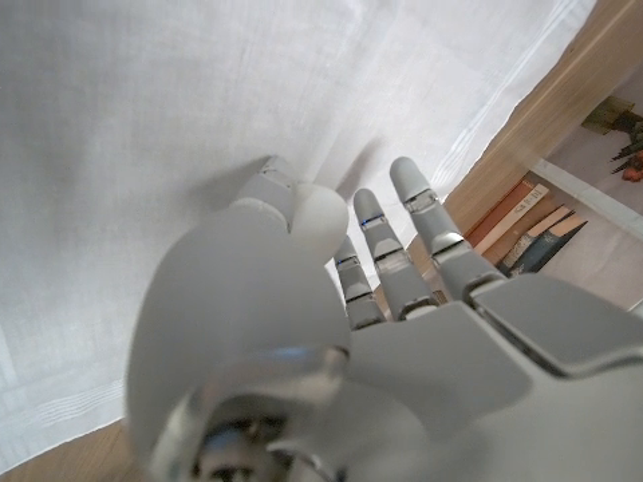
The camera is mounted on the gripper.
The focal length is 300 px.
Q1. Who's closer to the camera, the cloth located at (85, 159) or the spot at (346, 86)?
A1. It's the cloth located at (85, 159).

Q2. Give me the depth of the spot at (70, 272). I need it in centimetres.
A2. The spot at (70, 272) sits about 11.9 centimetres away.

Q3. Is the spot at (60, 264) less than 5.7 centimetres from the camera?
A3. No

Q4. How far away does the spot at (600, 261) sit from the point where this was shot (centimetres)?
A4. I'd estimate 36.8 centimetres.

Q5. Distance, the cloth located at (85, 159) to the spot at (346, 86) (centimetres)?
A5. About 10.9 centimetres, straight-line.

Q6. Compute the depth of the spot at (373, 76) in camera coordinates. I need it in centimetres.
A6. It's 14.7 centimetres away.

